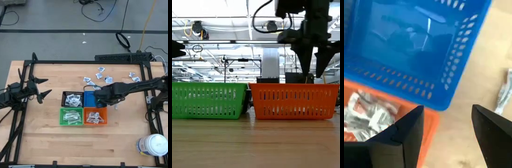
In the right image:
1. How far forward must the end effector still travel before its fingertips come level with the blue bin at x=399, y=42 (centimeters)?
Around 9.5cm to go.
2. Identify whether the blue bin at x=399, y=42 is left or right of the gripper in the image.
For the blue bin at x=399, y=42, it's left.
